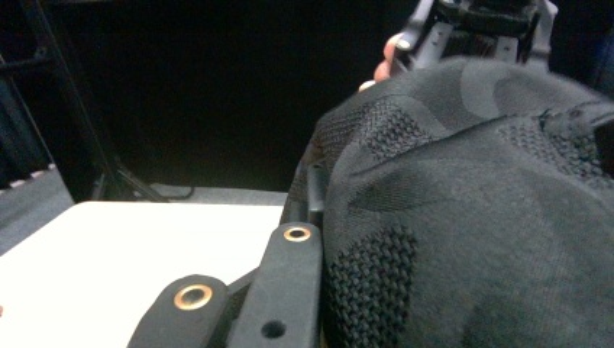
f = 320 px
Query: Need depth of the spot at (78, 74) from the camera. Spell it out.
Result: One hundred ten centimetres
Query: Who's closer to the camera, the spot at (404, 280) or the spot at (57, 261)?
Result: The spot at (404, 280)
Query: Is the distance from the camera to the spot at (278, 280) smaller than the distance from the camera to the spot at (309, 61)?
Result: Yes
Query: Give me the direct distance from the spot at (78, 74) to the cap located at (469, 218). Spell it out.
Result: One hundred thirty-eight centimetres
